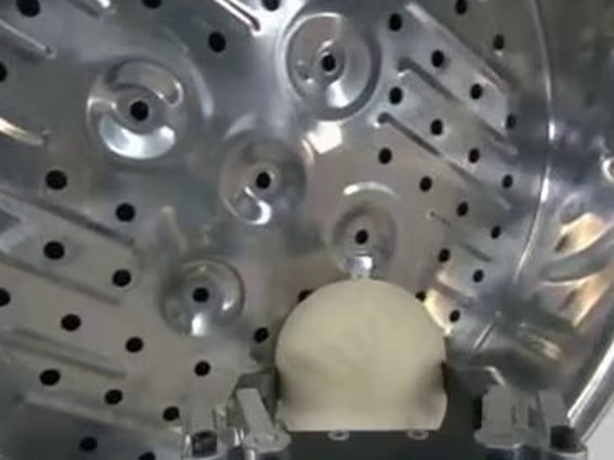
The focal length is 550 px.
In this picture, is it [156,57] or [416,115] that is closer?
[156,57]

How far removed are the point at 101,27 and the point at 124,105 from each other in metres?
0.025

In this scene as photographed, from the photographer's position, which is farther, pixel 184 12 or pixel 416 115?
pixel 416 115

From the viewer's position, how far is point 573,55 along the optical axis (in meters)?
0.229

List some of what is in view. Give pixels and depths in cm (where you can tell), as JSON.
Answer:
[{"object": "bun", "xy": [358, 354]}, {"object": "perforated tray", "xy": [139, 189], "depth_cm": 20.0}]

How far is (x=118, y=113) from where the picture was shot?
19.2cm

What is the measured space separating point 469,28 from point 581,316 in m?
0.133

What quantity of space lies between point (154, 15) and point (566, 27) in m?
0.165

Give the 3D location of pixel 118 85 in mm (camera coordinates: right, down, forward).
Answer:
(-63, -48, 189)

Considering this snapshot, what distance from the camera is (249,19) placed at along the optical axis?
0.652 feet

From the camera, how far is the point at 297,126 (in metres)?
0.214

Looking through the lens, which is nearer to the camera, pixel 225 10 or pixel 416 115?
pixel 225 10

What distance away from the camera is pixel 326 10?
8.17 inches

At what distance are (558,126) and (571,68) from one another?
2.7 centimetres

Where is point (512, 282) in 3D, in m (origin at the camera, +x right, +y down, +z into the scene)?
(0.103, 0.026, 0.267)

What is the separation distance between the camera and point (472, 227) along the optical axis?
10.00 inches

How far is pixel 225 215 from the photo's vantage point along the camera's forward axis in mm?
213

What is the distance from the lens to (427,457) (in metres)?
0.149
